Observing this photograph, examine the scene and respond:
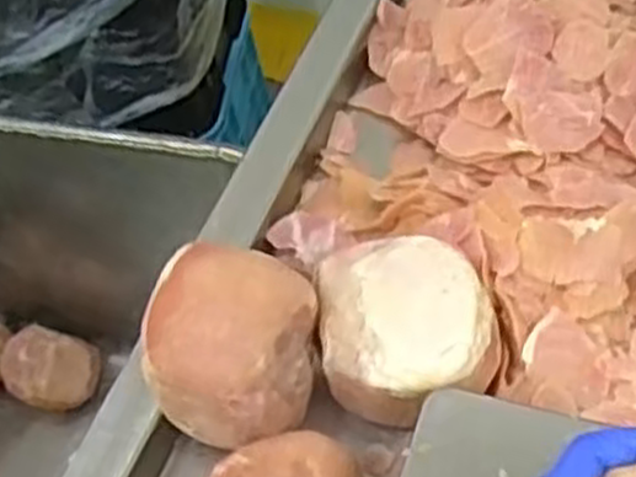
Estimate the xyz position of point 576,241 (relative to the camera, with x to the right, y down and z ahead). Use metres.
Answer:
(0.175, 0.002, 0.634)

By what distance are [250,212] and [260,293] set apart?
15.0 cm

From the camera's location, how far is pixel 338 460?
0.549 m

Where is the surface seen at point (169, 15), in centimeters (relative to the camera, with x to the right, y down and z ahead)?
(-21.6, -32.6, 141.3)

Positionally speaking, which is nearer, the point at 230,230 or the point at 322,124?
the point at 230,230

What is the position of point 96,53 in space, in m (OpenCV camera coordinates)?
(-0.317, -0.267, 1.403)

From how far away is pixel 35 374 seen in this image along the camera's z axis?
1361 millimetres

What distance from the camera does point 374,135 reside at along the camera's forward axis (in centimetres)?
77.6

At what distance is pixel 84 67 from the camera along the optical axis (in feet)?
4.669

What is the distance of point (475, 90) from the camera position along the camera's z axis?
0.722 m

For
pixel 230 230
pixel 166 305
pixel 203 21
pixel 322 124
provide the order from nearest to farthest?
pixel 166 305, pixel 230 230, pixel 322 124, pixel 203 21

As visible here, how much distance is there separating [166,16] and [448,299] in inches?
37.14

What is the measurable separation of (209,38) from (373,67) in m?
0.790

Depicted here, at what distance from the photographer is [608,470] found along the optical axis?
0.391 m

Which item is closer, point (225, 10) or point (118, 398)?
point (118, 398)

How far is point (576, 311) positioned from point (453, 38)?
0.252 metres

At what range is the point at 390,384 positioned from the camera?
0.560 metres

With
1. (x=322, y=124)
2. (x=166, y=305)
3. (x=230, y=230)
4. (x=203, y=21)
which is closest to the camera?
(x=166, y=305)

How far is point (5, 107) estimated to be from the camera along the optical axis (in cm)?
159.0

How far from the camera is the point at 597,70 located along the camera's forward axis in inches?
27.40

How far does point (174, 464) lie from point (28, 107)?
3.596 ft

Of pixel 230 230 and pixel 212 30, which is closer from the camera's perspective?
pixel 230 230

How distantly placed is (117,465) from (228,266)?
13.9 centimetres
